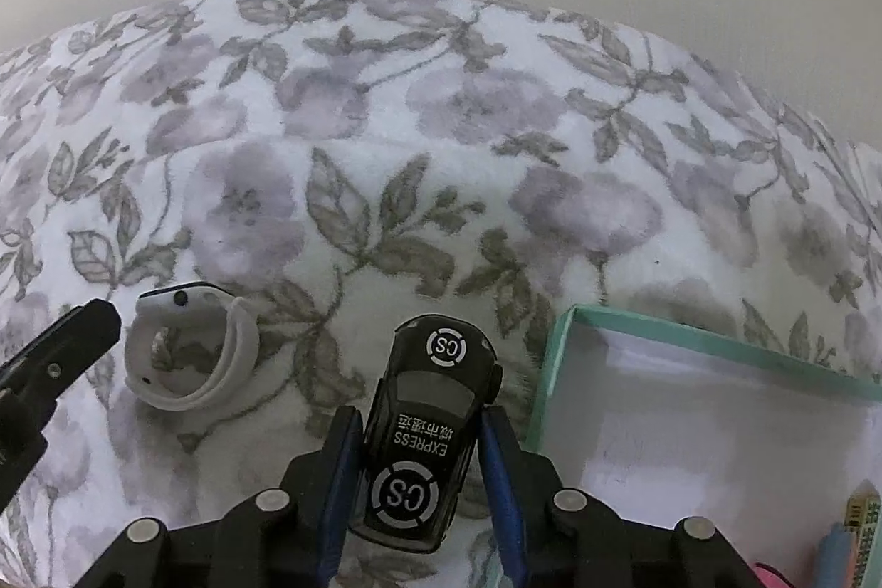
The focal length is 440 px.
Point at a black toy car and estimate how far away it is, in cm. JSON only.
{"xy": [441, 378], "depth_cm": 12.3}
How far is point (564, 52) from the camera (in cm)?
21.6
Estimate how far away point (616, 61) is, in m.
0.213
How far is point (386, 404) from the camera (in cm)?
11.9
